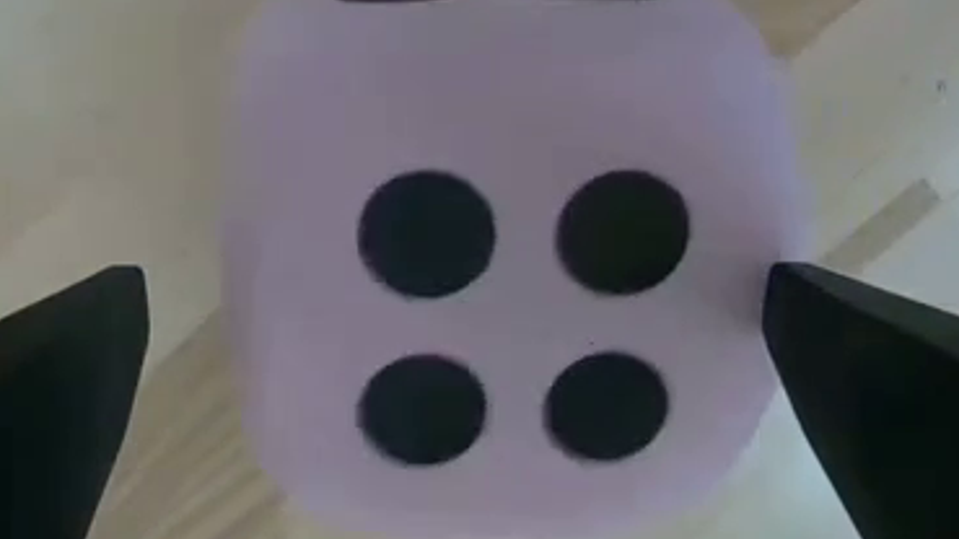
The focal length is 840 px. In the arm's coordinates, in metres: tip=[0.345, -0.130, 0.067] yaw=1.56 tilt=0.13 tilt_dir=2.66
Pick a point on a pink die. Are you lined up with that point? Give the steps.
Pink die: at (517, 213)
Going straight down, the gripper lands at: (469, 301)
Gap right in the picture ≈ 0.006 m
Gap up in the picture ≈ 0.012 m
Picture right, in the arm's axes = (cos(yaw), sin(yaw)) = (cos(1.56), sin(1.56)) = (0.011, 1.000)
Picture up, in the arm's axes = (-sin(yaw), cos(yaw)) = (-1.000, 0.011)
Move = gap right · picture right + gap up · picture up = 0.006 · (0.011, 1.000) + 0.012 · (-1.000, 0.011) = (-0.012, 0.006) m
New position = tip + move = (0.345, -0.130) + (-0.012, 0.006) = (0.333, -0.124) m
Length of the move = √((-0.012)² + 0.006²) = 0.013 m
Lined up (within 0.02 m)? 0.013 < 0.02, so yes
